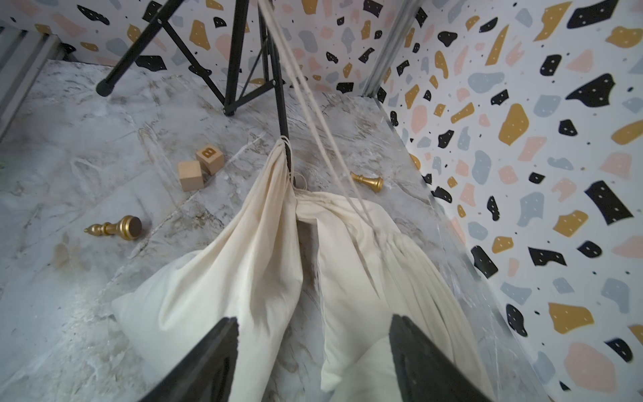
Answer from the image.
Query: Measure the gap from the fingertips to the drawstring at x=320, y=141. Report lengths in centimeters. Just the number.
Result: 42.0
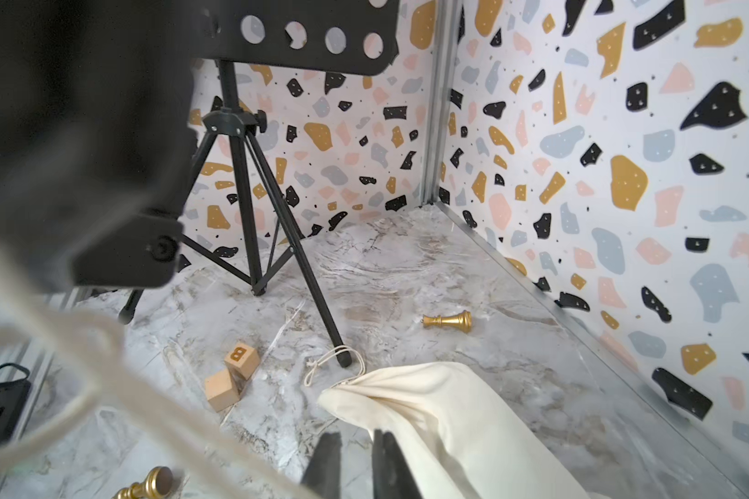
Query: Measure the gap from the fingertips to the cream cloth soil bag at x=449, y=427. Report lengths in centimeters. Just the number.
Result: 20.2
